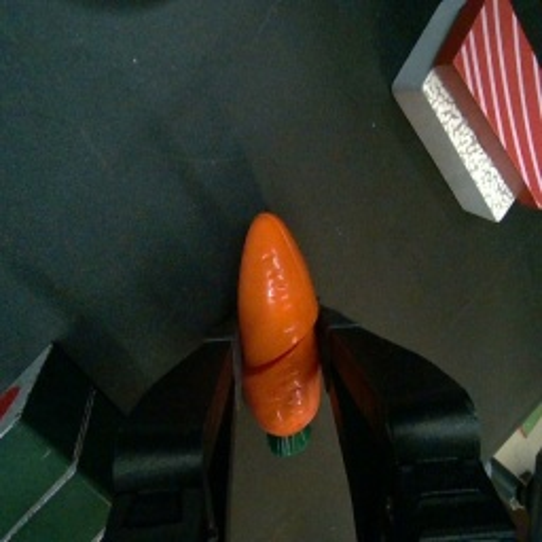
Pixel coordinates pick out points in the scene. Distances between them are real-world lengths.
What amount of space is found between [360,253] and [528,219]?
0.348ft

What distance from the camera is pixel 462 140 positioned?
141 millimetres

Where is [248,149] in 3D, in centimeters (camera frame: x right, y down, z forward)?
(-1.0, -3.8, 13.5)

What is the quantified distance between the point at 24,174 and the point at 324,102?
0.115 meters

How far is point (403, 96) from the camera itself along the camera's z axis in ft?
0.464

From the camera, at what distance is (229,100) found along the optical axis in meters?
0.128

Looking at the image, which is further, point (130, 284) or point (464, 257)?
point (464, 257)

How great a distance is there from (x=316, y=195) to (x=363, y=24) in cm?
5.5

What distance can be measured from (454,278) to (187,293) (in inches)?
5.63

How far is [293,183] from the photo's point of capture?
14.3 centimetres

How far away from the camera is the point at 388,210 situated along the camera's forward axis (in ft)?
0.525

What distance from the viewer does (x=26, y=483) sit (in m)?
0.106

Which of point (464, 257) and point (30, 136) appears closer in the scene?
point (30, 136)

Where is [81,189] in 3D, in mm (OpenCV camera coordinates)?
(-71, -23, 122)

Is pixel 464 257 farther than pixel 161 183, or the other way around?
pixel 464 257

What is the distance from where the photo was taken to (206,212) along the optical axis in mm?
137

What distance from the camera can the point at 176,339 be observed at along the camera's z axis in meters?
0.148

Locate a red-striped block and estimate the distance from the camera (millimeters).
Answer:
[477,96], 124 millimeters

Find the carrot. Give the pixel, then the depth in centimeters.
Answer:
(280, 320), 12.0 centimeters

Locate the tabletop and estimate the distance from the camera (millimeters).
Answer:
(128,151), 123 millimeters
